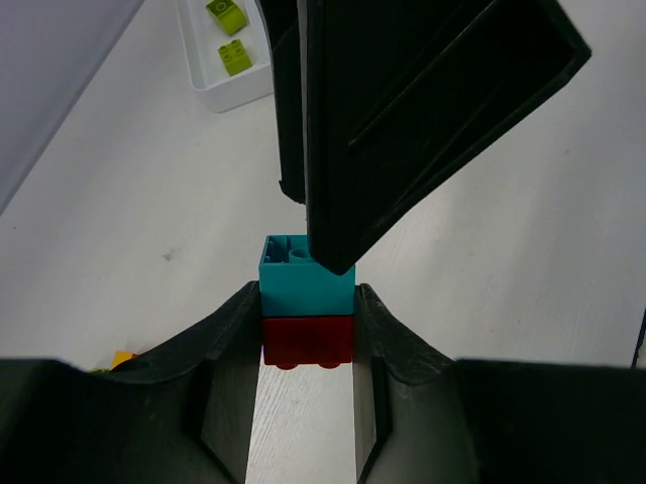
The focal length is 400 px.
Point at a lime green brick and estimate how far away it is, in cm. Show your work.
Position in the image: (234, 55)
Edges: (223, 63), (246, 51)
Size in the image = √((246 − 223)² + (63 − 51)²) = 26 px
Physical size ≈ 3.1 cm
Depth = focal length × physical size ÷ size in the image = 400 × 3.1 ÷ 26 = 47.7 cm
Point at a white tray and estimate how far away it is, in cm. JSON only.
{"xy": [223, 91], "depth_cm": 45.0}
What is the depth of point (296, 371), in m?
0.366
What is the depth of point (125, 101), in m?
0.520
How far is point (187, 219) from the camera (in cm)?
44.1
